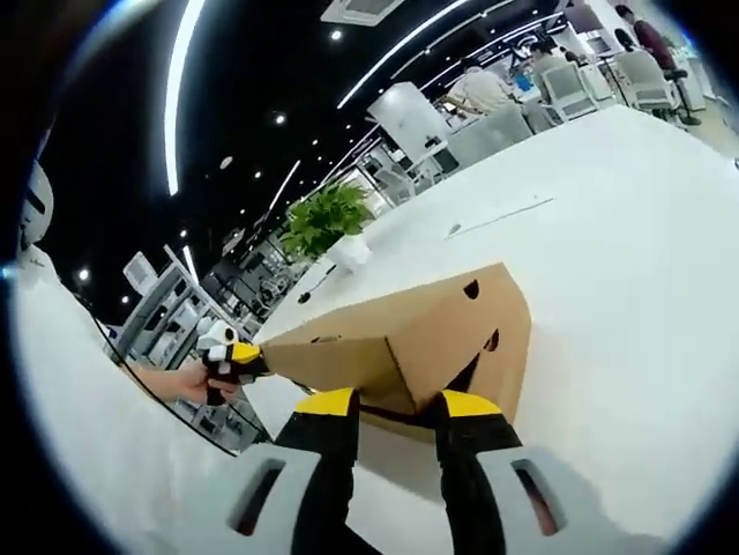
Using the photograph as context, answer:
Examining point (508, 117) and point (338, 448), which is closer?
point (338, 448)

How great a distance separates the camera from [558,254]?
0.277 meters

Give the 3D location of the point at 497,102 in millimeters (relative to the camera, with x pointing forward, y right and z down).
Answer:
(1724, 1082, -1769)

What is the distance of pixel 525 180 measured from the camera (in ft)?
1.648

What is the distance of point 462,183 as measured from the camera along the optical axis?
852 millimetres

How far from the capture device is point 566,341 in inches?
7.51

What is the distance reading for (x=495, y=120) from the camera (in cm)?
91.6

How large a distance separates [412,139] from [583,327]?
5.707m

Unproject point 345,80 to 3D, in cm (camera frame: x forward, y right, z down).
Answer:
(321.3, -74.0, -363.2)

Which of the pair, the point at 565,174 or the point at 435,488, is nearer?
the point at 435,488

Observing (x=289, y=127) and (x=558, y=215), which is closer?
(x=558, y=215)

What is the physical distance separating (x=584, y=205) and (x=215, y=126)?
362.8cm

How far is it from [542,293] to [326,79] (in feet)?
14.450

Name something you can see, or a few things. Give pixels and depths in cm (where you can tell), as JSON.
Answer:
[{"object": "brown cardboard shoe box", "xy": [462, 335], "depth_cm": 12.4}, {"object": "white table", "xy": [624, 289]}]

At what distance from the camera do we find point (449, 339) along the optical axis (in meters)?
0.118

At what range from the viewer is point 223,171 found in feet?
9.696

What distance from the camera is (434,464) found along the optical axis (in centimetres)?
18.9

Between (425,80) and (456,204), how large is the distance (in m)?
6.092
